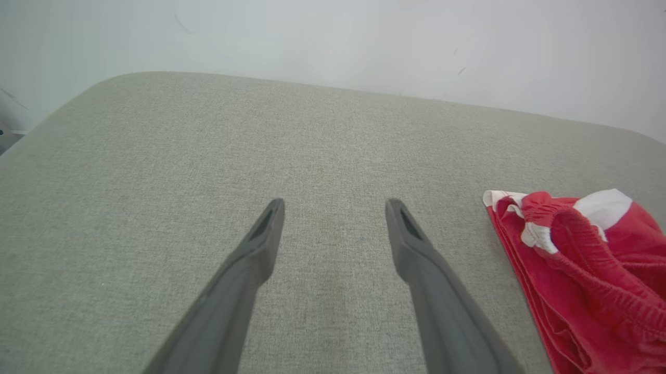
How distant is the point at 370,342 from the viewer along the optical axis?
0.15 metres

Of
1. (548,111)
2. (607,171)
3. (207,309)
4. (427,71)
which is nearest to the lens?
(207,309)

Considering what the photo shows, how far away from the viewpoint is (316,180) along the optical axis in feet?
0.74

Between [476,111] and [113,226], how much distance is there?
1.499 ft

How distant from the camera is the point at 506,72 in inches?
21.09

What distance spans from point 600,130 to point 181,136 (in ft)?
2.10

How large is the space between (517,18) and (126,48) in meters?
0.76

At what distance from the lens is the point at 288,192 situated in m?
0.21

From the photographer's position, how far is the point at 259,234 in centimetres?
9.0

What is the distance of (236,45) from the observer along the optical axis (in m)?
0.49

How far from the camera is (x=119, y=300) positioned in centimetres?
15.0

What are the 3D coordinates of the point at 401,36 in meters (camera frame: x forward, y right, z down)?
(0.484, 0.137, -0.278)

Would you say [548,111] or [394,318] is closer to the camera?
[394,318]

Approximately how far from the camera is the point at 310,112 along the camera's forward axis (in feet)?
1.01

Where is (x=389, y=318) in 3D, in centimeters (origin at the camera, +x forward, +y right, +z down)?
(15.9, 3.8, 8.7)

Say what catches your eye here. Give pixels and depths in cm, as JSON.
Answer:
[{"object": "garment", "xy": [588, 259], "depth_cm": 16.1}]

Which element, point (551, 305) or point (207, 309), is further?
point (551, 305)

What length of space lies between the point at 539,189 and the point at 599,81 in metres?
0.55
